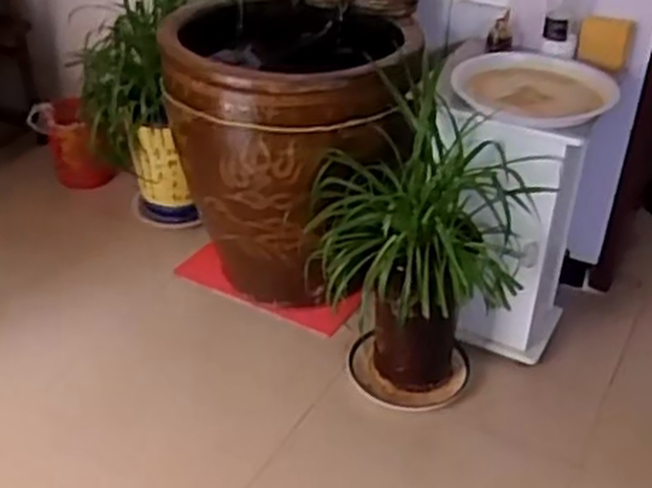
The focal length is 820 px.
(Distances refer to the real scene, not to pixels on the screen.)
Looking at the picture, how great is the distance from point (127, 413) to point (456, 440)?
81.6cm

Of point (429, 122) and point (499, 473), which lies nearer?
point (429, 122)

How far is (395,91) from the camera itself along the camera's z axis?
1.787m

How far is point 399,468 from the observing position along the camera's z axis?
187.5cm

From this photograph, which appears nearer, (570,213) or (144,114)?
(570,213)

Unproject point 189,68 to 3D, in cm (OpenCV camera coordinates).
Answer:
(-30.3, -39.0, 184.3)

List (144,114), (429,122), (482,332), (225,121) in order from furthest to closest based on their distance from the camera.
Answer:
(144,114)
(482,332)
(225,121)
(429,122)

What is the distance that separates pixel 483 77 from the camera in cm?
178.6

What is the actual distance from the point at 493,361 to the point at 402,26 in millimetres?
852

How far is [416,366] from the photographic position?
2023mm

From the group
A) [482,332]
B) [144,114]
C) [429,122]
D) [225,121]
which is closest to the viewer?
[429,122]

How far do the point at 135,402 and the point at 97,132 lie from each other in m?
0.892

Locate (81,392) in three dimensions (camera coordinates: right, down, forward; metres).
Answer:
(-0.617, 0.375, 2.089)

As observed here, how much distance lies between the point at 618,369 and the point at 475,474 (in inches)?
17.91

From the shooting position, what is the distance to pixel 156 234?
2657 mm

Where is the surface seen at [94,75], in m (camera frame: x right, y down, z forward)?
(-0.693, -0.504, 2.490)

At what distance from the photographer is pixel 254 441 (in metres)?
1.994

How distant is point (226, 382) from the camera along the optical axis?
6.942ft

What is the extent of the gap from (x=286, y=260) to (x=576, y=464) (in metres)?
0.846

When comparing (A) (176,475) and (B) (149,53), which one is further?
(B) (149,53)

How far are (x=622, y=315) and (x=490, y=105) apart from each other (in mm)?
823

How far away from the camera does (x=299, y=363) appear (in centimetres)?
213.5

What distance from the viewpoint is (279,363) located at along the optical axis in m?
2.142
